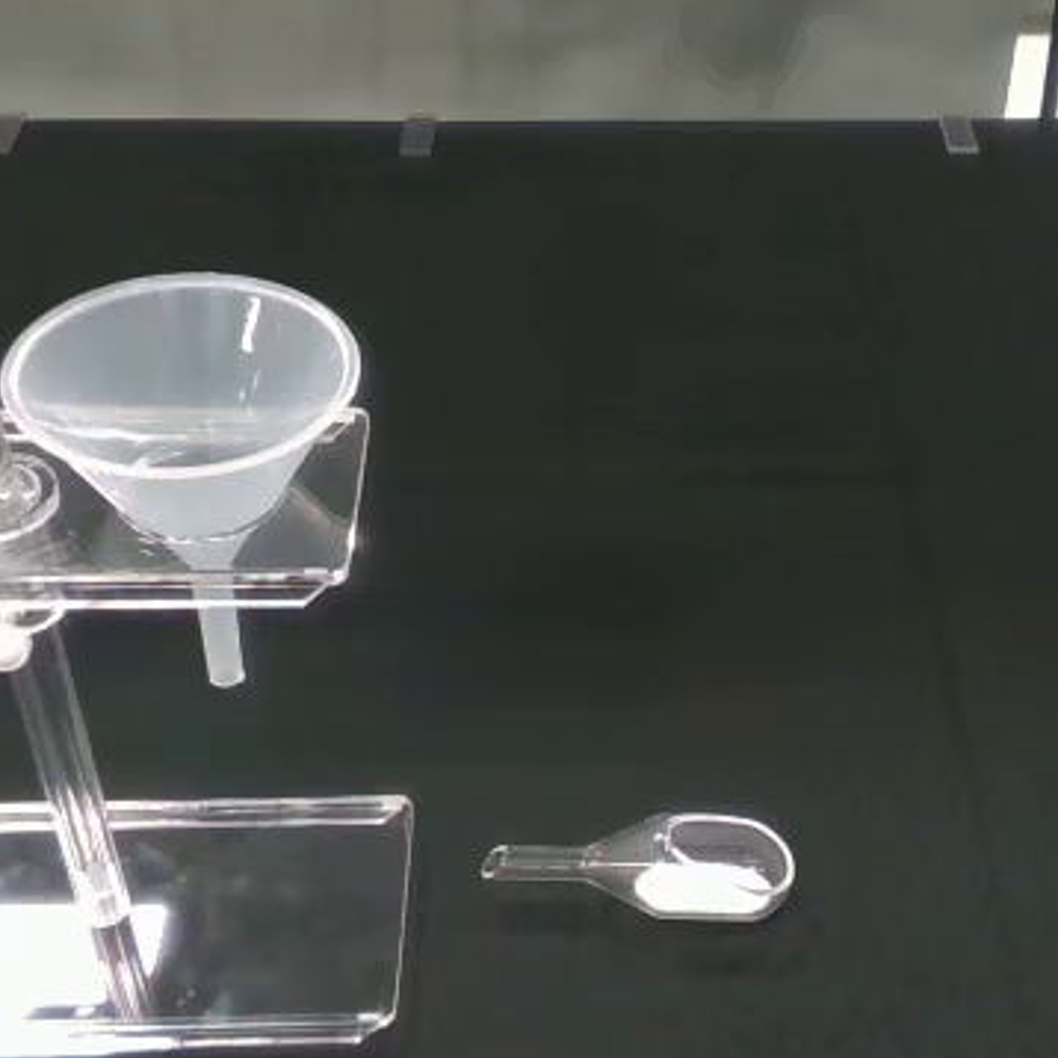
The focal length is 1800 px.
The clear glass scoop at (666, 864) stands 1.7 cm high.
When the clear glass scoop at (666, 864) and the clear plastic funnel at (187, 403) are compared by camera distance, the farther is the clear glass scoop.
